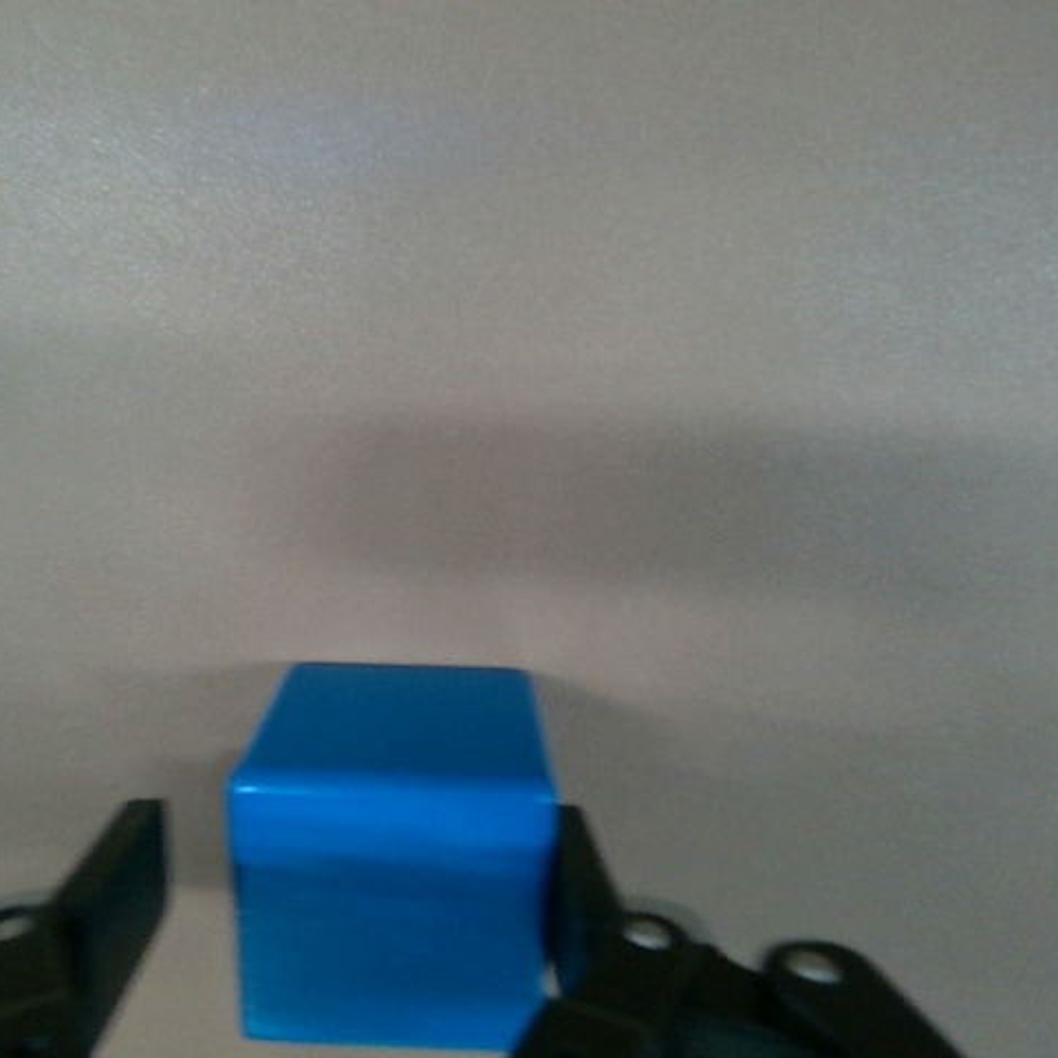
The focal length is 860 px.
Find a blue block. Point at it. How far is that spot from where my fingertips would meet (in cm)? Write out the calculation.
Where the fingertips would meet: at (359, 842), depth: about 16.4 cm
Blue block: at (393, 794), depth: about 13.0 cm
Forward = object depth - fingertip depth = 13.0 - 16.4 = -3.4 cm
Right of the fingertips: about 0.7 cm
Down from the fingertips: about -2.0 cm
Total distance = sqrt(forward^2 + right^2 + down^2) = sqrt((-3.4)^2 + 0.7^2 + (-2.0)^2) = 4.0 cm
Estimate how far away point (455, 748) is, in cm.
14.2
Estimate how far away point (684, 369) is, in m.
0.160
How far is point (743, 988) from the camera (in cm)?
10.7
